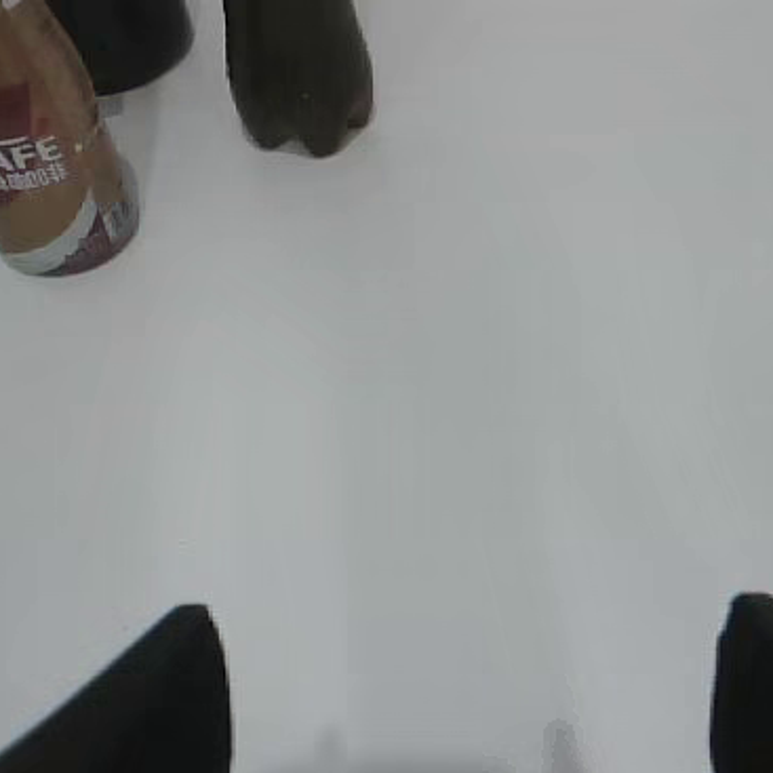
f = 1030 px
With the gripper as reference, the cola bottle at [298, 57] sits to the left.
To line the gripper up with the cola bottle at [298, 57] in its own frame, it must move 5.2 centimetres up.
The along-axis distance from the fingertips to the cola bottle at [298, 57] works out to 31.2 centimetres.
